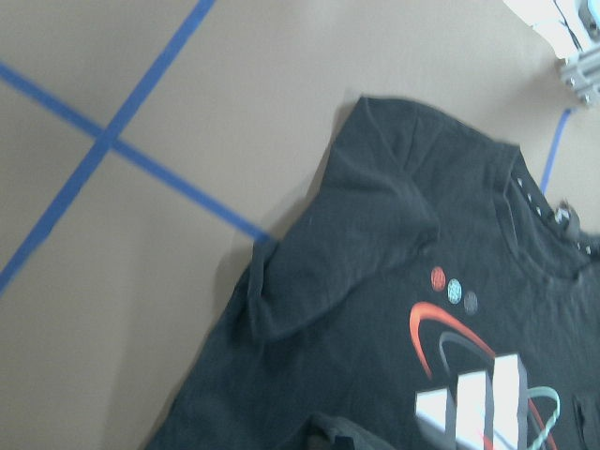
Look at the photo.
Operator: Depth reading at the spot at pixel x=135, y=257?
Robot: 29.8 centimeters
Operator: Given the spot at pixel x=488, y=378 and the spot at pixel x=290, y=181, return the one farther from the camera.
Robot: the spot at pixel x=488, y=378
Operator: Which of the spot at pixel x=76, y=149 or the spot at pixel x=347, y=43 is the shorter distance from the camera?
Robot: the spot at pixel x=76, y=149
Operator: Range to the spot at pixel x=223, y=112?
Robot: 34.0 centimeters
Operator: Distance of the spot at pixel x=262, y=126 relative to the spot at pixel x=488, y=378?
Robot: 32.2 centimeters
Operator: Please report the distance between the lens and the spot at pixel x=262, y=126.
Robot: 35.4 centimeters
